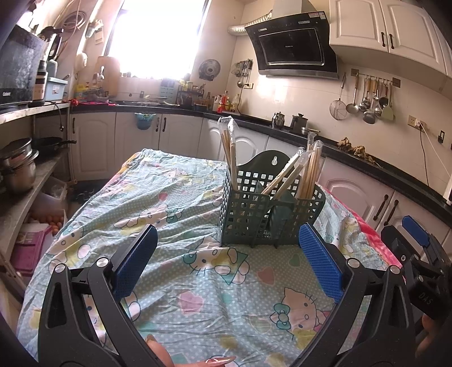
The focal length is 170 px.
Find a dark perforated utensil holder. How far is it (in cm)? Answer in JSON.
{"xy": [247, 212], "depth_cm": 26.8}
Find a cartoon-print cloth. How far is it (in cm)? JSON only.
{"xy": [208, 300], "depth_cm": 18.0}
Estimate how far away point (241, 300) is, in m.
0.188
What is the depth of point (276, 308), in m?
0.179
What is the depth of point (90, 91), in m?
1.129
